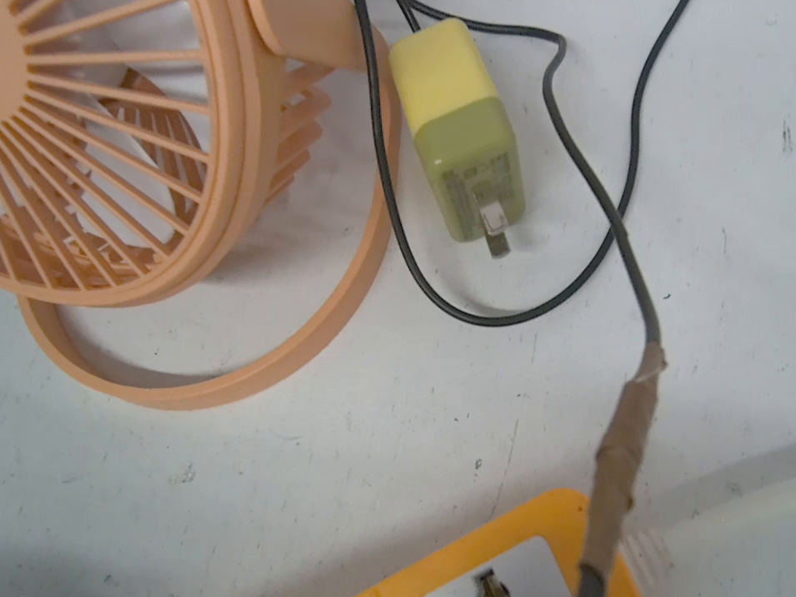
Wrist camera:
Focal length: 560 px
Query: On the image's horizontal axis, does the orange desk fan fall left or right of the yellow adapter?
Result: Left
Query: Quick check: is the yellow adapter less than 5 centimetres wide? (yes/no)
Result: Yes
